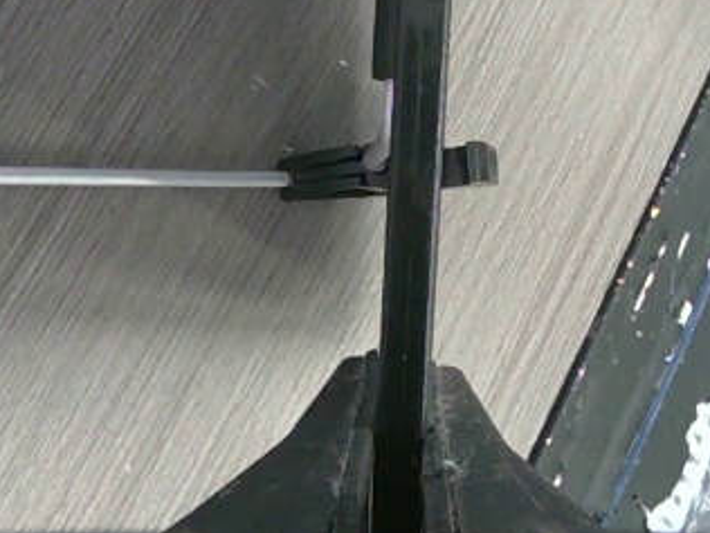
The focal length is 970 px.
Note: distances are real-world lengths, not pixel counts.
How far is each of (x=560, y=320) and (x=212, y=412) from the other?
165 millimetres

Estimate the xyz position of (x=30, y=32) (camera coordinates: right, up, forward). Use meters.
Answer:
(-0.083, 0.060, 0.254)

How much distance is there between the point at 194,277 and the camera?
0.966 feet

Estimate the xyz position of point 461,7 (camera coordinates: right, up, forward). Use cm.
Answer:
(3.8, 9.2, 34.3)

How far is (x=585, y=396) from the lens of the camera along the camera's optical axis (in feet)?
1.382

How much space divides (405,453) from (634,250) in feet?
1.138

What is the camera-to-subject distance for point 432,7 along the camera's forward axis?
10.1 centimetres

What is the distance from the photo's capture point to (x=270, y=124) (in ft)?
0.990

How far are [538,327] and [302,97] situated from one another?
0.150 metres

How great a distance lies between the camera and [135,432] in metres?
0.291

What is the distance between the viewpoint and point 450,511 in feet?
0.287

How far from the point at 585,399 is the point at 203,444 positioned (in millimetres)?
188

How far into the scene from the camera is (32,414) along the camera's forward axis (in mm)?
270

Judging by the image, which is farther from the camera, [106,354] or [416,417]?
[106,354]

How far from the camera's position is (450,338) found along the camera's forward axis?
0.365 m

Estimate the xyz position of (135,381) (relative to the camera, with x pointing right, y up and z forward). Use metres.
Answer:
(-0.064, -0.034, 0.288)

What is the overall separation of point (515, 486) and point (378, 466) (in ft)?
0.048

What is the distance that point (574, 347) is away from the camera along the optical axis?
412 millimetres
